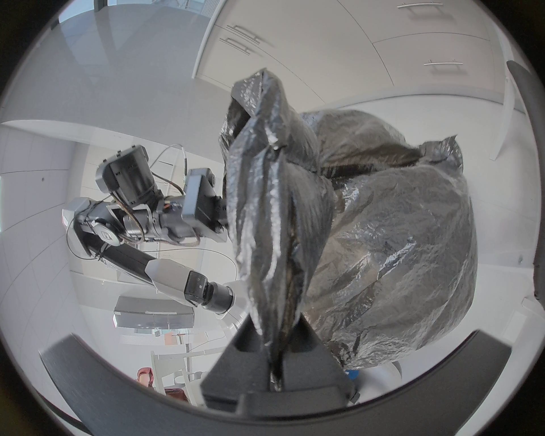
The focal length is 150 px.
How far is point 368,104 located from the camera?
0.564 metres

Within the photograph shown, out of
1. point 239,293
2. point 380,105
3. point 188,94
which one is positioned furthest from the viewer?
point 188,94

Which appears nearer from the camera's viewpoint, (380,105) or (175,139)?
(380,105)

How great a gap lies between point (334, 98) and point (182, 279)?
96.9cm

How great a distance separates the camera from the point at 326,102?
64.9 centimetres

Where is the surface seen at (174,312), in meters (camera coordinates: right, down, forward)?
(-2.098, 2.000, 2.440)

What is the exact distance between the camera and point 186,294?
0.940 feet

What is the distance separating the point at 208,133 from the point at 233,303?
34.39 inches

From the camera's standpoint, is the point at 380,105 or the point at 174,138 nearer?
the point at 380,105

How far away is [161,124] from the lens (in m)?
0.591

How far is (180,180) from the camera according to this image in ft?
6.354

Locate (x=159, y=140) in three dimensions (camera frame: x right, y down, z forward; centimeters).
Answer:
(-61.2, -41.7, 61.1)

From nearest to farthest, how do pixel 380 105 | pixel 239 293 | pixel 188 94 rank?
pixel 239 293 < pixel 380 105 < pixel 188 94

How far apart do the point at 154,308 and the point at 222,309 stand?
131.80 inches

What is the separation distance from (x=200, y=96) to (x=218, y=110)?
0.142 meters

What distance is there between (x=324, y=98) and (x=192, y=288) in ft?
3.203

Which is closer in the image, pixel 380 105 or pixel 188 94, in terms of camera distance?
pixel 380 105

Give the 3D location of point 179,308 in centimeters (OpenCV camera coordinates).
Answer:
(-199.3, 192.5, 252.4)

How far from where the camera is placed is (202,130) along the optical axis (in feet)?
2.392

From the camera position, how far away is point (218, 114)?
0.747 meters

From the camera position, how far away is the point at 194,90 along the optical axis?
2.057ft

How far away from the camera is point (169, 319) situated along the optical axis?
2.355 meters

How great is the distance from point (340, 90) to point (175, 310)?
4.009 m
